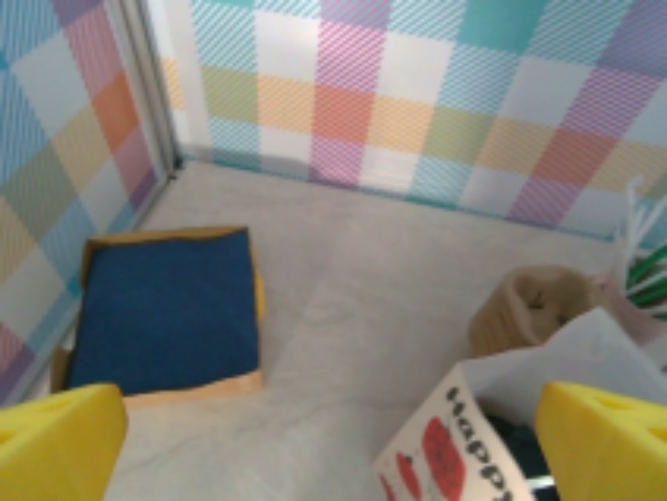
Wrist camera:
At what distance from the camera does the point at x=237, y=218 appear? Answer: 63.6 centimeters
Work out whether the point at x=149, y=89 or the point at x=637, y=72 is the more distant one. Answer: the point at x=149, y=89
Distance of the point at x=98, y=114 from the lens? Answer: 54.5 centimeters
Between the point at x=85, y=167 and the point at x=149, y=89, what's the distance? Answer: 16.8 centimeters
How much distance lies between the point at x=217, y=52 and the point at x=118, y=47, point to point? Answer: 13.2 centimeters
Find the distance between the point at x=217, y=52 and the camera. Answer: 58.2 centimeters
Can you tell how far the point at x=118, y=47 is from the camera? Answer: 55.6 centimeters
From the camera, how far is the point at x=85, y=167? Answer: 53.9 centimeters
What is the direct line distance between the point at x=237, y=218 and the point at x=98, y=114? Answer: 23.3 centimeters
